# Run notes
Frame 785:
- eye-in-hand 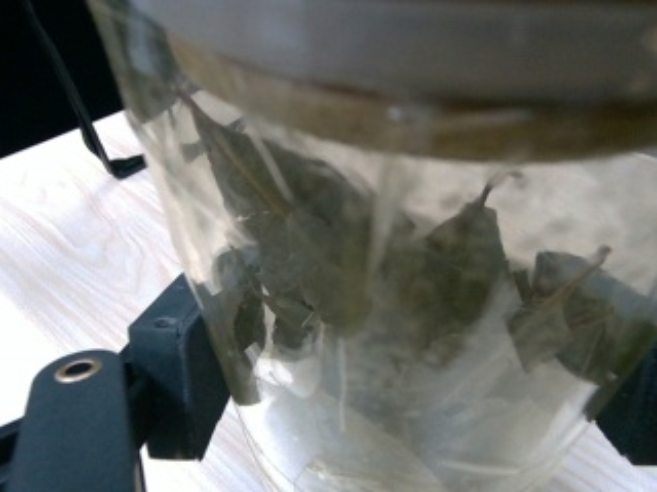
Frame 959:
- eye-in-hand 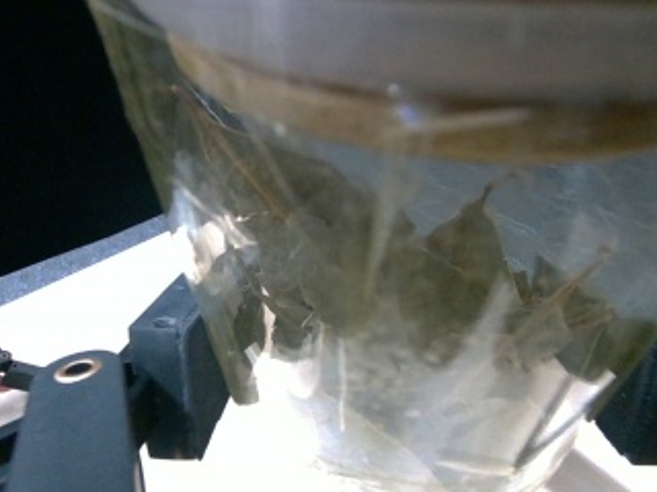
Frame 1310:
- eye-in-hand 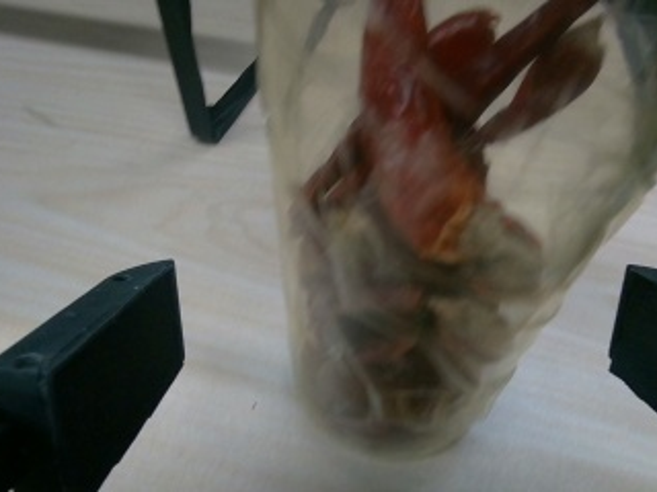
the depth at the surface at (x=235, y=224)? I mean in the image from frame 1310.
That's 19.5 centimeters.

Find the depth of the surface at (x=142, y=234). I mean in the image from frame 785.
The camera is 32.7 centimeters from the surface at (x=142, y=234).

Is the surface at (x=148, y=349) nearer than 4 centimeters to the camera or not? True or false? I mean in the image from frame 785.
false

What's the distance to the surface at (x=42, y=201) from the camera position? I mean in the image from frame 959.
It's about 108.6 centimeters away.

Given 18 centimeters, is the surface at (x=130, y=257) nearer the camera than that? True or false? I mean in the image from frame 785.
false

